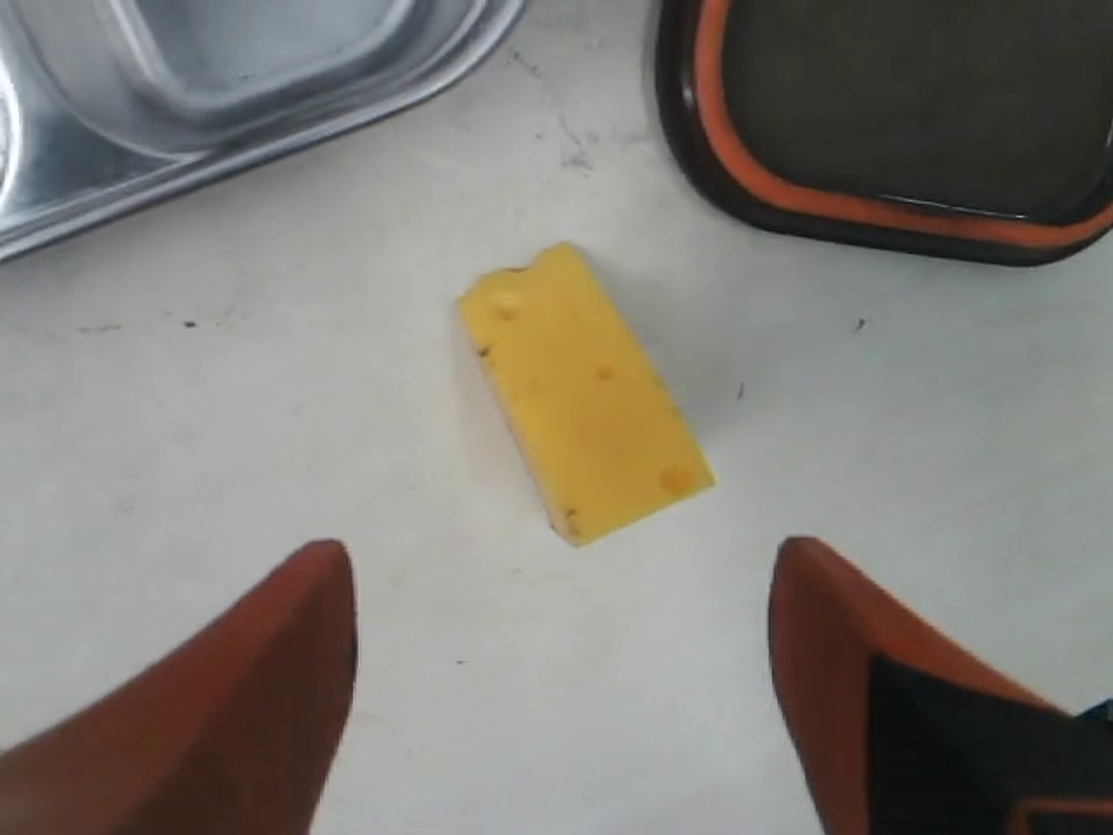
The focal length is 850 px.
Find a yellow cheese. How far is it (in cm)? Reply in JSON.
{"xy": [613, 453], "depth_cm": 18.3}
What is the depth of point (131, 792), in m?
0.063
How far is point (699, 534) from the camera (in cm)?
24.5
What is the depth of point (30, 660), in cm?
20.1
